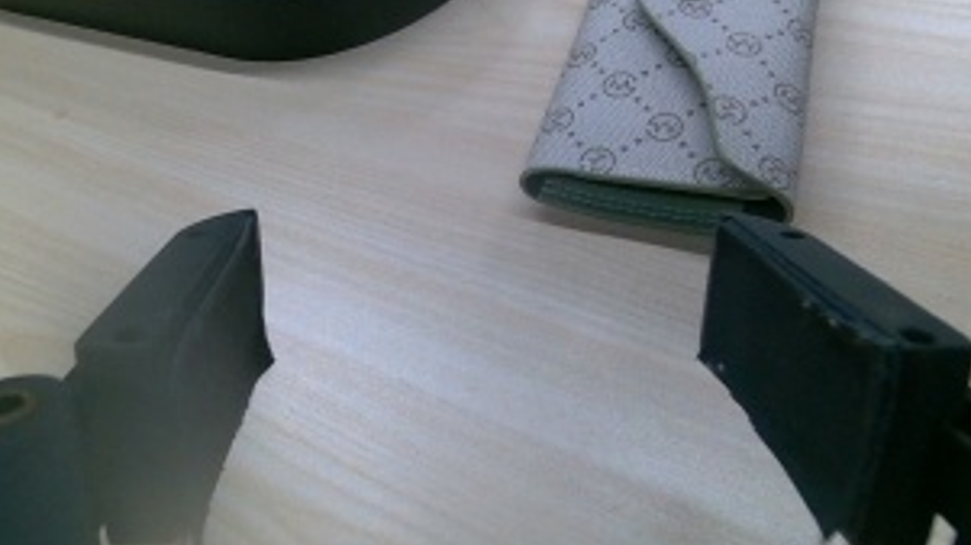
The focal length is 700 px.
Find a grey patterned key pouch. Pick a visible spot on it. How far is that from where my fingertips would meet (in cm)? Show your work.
Where the fingertips would meet: at (476, 253), depth ≈ 11.2 cm
Grey patterned key pouch: at (666, 149), depth ≈ 17.0 cm
Forward = object depth − fingertip depth = 17.0 − 11.2 = 5.8 cm
Right of the fingertips ≈ 5.0 cm
Down from the fingertips ≈ -2.2 cm
Distance = √(forward² + right² + down²) = √(5.8² + 5.0² + (-2.2)²) = 8.0 cm
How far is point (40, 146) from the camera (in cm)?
25.7
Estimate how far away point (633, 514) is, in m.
0.143
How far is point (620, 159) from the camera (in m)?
0.172
